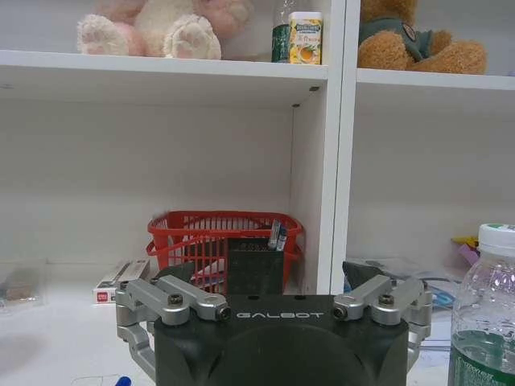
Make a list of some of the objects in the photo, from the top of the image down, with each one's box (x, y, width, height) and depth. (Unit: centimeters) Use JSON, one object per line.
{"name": "brown teddy bear", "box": [358, 0, 129, 75], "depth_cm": 41.1}
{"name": "pink and white plush toy", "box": [78, 0, 175, 60], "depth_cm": 39.5}
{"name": "clear plastic bottle", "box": [272, 0, 35, 63], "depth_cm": 48.0}
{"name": "yellow and white container", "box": [289, 12, 34, 52], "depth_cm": 42.4}
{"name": "red plastic basket", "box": [146, 211, 157, 83], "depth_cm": 45.9}
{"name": "clear plastic bottle", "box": [448, 224, 67, 162], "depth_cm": 21.7}
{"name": "black box", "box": [228, 238, 56, 56], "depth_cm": 38.7}
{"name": "white and red box", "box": [93, 259, 57, 45], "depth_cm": 46.6}
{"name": "clear plastic container", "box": [0, 260, 45, 57], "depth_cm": 49.8}

